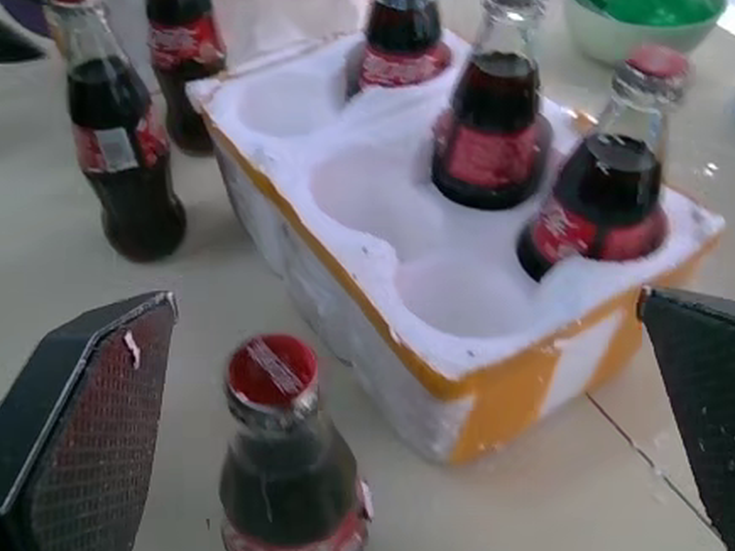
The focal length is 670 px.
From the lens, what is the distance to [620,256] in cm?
31.1

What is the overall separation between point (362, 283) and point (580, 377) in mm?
129

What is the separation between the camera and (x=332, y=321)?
1.158 ft

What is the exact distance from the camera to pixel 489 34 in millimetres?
315

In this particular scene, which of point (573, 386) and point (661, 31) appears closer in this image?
point (573, 386)

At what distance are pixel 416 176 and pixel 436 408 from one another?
0.141 metres

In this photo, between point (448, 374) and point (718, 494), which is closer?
point (718, 494)

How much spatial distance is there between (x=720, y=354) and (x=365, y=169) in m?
0.294

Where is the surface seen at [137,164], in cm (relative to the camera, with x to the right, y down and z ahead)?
(-13.0, -6.3, 36.9)

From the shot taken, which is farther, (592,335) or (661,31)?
(661,31)

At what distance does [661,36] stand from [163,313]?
58.1cm

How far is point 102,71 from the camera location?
340 millimetres

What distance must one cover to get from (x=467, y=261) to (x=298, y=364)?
17.3 centimetres

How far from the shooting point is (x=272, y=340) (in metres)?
0.195

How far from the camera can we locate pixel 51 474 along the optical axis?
0.192ft

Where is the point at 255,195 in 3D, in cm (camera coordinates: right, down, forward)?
(-6.1, -4.4, 36.4)

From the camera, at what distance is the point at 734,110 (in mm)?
581

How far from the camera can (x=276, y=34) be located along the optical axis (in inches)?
20.15

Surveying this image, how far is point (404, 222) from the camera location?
14.27 inches

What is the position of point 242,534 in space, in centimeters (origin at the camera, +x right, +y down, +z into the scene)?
(-4.3, 8.9, 22.6)

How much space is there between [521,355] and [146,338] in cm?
21.4

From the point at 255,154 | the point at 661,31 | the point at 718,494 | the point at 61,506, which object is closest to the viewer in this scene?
the point at 61,506

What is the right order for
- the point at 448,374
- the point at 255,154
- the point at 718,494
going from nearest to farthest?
the point at 718,494 < the point at 448,374 < the point at 255,154
